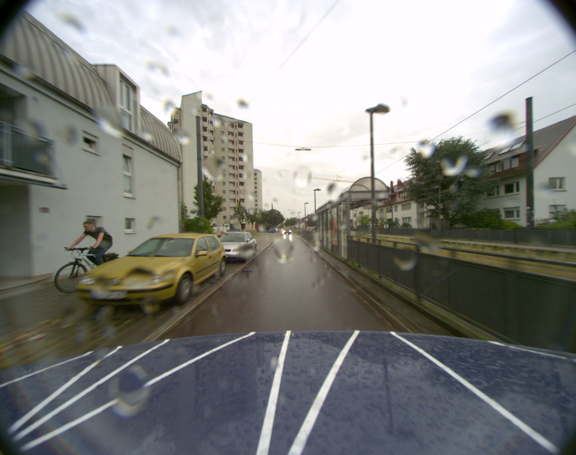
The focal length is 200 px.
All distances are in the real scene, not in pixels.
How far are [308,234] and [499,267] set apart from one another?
15.9m

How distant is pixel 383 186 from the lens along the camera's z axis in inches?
288

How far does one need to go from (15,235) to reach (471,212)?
38903 millimetres

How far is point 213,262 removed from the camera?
19.1 feet

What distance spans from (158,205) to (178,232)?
2351mm

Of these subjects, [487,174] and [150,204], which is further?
[487,174]

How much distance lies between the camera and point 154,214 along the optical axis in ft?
34.6

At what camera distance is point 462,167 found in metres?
22.4

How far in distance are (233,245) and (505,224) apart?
28.7 m

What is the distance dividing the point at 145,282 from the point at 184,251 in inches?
121

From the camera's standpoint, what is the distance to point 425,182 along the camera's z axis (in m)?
25.3

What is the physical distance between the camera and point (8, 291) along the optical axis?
4.95 meters

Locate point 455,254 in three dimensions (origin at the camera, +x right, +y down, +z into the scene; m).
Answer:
(8.67, 1.30, 10.52)

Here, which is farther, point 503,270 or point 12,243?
point 503,270

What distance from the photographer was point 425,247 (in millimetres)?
14270

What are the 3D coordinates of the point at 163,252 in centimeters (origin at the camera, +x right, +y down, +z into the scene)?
(-347, 63, 561)

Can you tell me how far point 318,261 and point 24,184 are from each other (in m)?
9.38

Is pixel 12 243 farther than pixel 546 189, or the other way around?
pixel 546 189

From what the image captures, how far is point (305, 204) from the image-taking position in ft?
88.4

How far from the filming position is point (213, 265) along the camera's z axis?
5.82 meters

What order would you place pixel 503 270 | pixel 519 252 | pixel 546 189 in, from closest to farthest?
1. pixel 503 270
2. pixel 519 252
3. pixel 546 189

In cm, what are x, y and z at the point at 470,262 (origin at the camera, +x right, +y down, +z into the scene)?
(748, 135, 836)

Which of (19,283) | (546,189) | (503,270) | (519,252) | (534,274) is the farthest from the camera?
(546,189)
